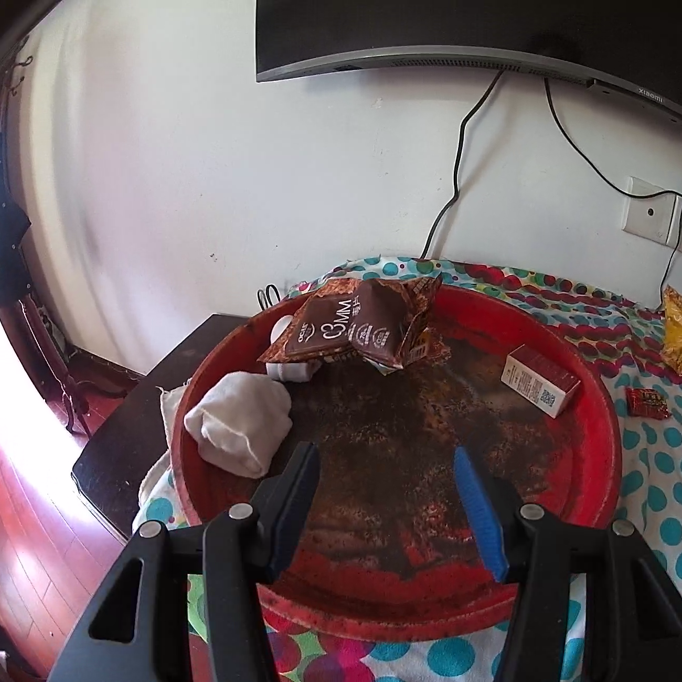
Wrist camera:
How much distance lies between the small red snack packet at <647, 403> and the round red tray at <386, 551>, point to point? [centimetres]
25.8 cm.
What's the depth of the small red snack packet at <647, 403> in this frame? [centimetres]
22.4 cm.
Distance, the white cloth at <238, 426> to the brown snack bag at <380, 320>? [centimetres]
11.0 cm.
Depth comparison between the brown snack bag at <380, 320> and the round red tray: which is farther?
The brown snack bag.
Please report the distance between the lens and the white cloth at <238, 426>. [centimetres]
17.9 cm.
